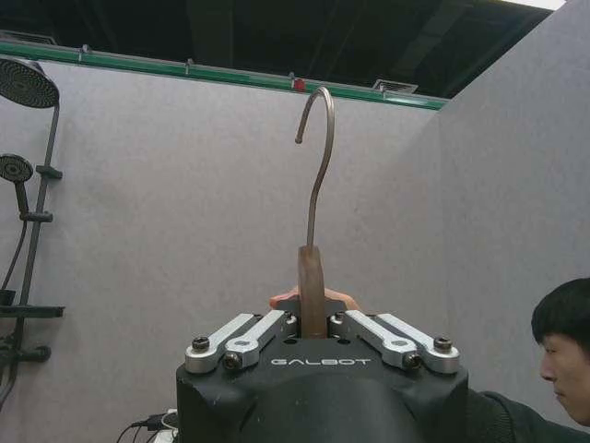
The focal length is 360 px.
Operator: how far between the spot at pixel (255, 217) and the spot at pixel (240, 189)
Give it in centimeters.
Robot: 15 cm
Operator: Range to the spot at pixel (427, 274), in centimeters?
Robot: 173 cm
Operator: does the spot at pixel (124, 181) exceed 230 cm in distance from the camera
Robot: Nope
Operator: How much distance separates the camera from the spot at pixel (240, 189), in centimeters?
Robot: 164 cm
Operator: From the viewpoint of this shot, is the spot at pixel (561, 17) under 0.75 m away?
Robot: Nope
